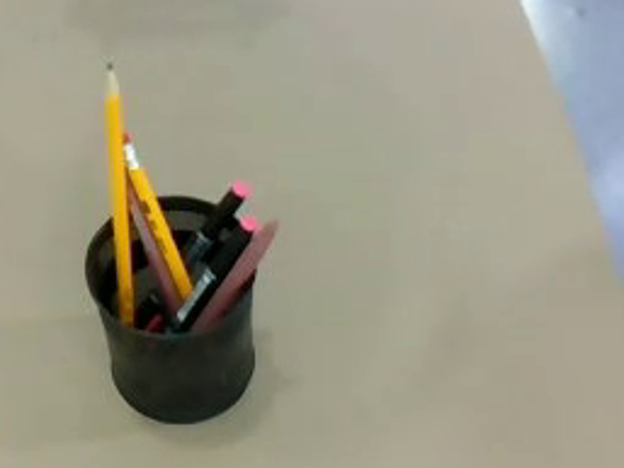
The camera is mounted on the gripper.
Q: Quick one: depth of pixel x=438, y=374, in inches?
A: Roughly 19.8 inches from the viewpoint.
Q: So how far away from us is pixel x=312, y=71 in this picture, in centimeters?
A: 64.4 centimeters or so.
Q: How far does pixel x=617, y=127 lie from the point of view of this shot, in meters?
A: Roughly 1.983 meters from the viewpoint.
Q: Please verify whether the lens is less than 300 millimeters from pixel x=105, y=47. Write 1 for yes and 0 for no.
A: 0
